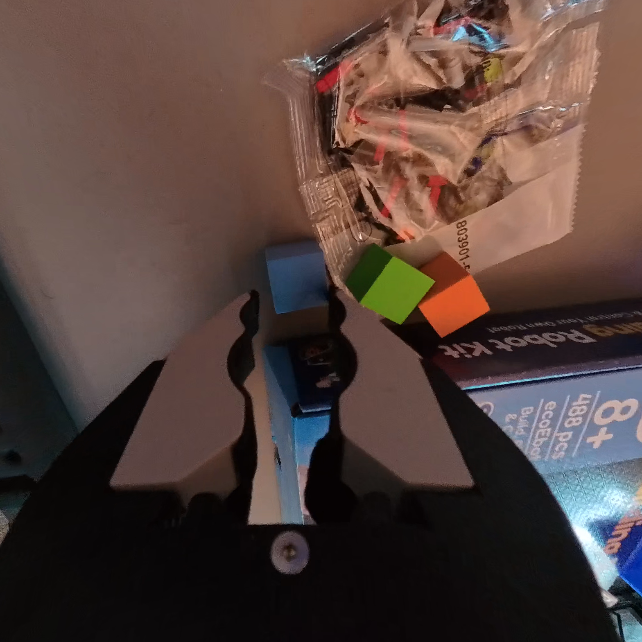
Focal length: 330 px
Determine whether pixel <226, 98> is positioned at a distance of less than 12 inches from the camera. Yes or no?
yes
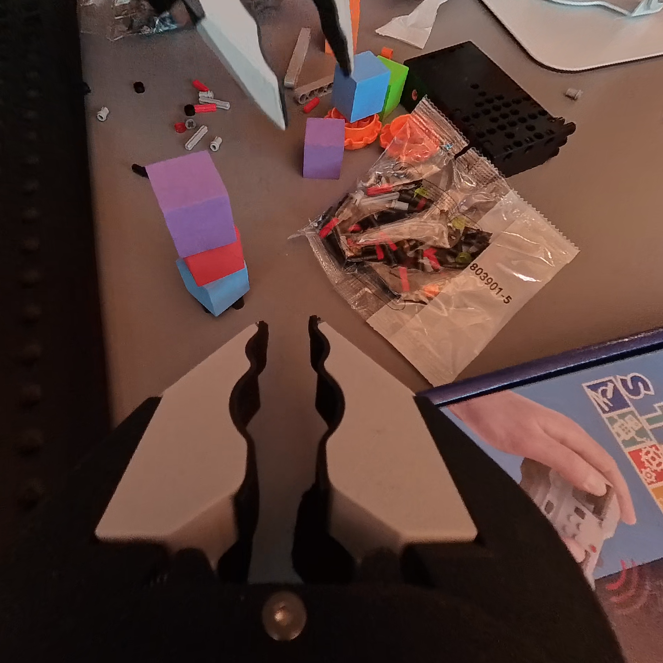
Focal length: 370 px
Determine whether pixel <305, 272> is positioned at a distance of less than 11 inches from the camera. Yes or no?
yes
